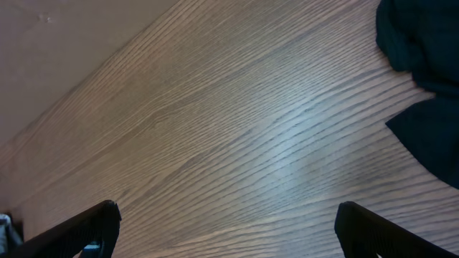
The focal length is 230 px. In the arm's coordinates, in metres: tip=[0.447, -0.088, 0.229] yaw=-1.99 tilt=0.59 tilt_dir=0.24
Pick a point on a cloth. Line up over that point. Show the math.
Cloth: at (417, 22)
Where the gripper would land: (295, 159)
Gap right in the image ≈ 0.128 m
Gap up in the image ≈ 0.151 m
Image right, in the arm's axes = (cos(yaw), sin(yaw)) = (cos(-1.99), sin(-1.99)) = (-0.407, -0.913)
Image up, in the arm's axes = (-sin(yaw), cos(yaw)) = (0.913, -0.407)
Move = gap right * image right + gap up * image up = 0.128 * (-0.407, -0.913) + 0.151 * (0.913, -0.407) = (0.086, -0.178) m
Goal = tip + move = (0.447, -0.088) + (0.086, -0.178) = (0.533, -0.266) m
Length of the move = sqrt(0.086^2 + (-0.178)^2) = 0.198 m
Lined up to begin with (within 0.02 m)? 0.198 >= 0.02, so no
